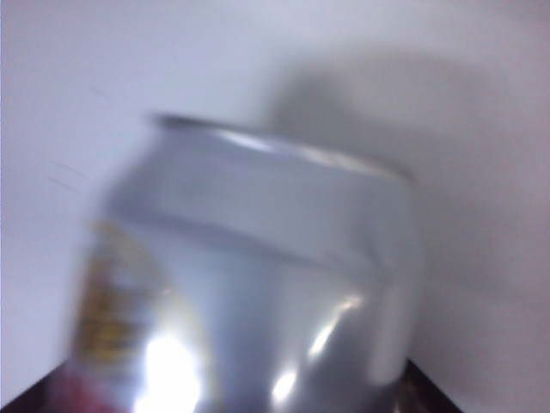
Pixel (x=3, y=317) nearer to the lens than pixel (x=406, y=87)? Reply YES or NO.
Answer:
NO.
Determine whether pixel (x=430, y=129) is positioned at a distance of less than 8.4 centimetres from the camera. Reply YES or NO.
Answer:
NO.
what's the real distance pixel (x=498, y=177) to pixel (x=394, y=140)
Write numbers in words.
Answer:
Three centimetres.
